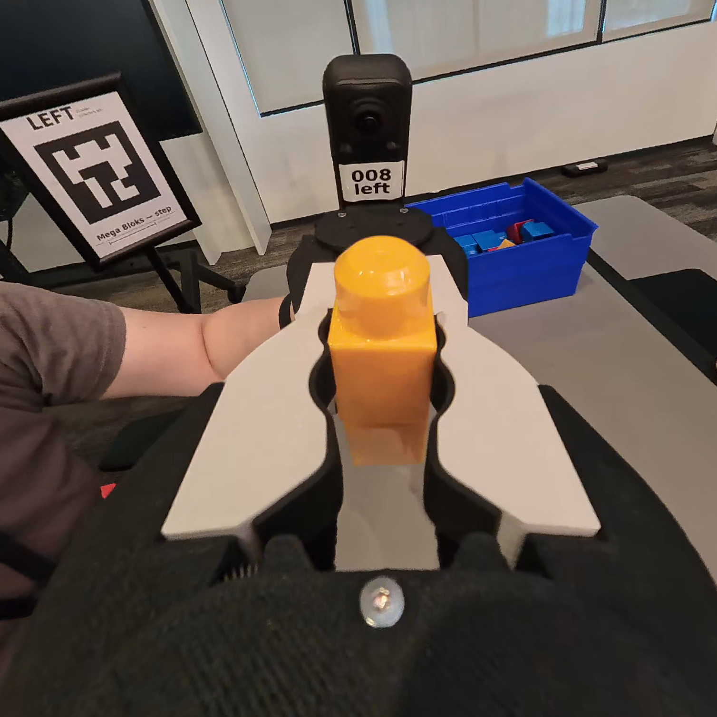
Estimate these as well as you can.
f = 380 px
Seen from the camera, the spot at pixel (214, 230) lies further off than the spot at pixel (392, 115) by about 8.4 ft.
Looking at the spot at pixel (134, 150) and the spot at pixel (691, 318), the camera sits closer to the spot at pixel (691, 318).
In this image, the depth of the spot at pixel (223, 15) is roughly 7.1 ft.
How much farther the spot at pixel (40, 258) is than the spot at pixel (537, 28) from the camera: 2.7 ft.
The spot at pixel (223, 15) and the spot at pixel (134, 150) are 6.9 ft apart.
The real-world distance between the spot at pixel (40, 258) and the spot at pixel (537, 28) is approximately 12.5 ft.
